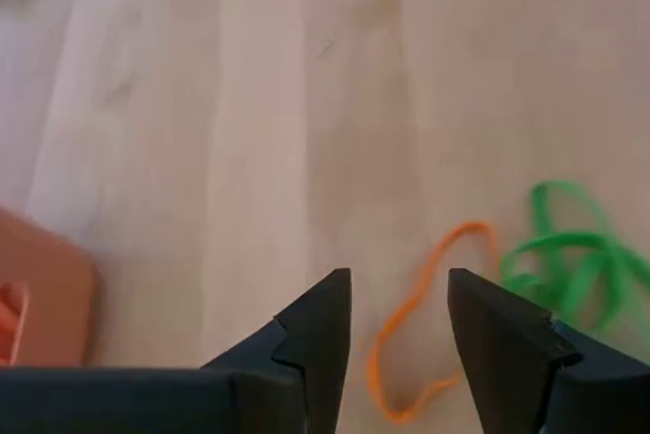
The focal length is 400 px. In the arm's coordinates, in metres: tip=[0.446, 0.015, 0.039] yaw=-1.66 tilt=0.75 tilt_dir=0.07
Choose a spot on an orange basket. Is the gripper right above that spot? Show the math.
Orange basket: pixel (29, 293)
Spot straight below the gripper: (411, 314)
Error right in the image: about -0.126 m
Error up in the image: about 0.004 m
Image right, in the arm's axes = (cos(yaw), sin(yaw)) = (cos(-1.66), sin(-1.66)) = (-0.089, -0.996)
Image up, in the arm's axes = (-sin(yaw), cos(yaw)) = (0.996, -0.089)
Move = error right * image right + error up * image up = -0.126 * (-0.089, -0.996) + 0.004 * (0.996, -0.089) = (0.015, 0.125) m
Target = tip + move = (0.446, 0.015) + (0.015, 0.125) = (0.461, 0.140) m
Length of the move = sqrt(0.015^2 + 0.125^2) = 0.126 m
Lined up (within 0.02 m)? 0.126 >= 0.02, so no
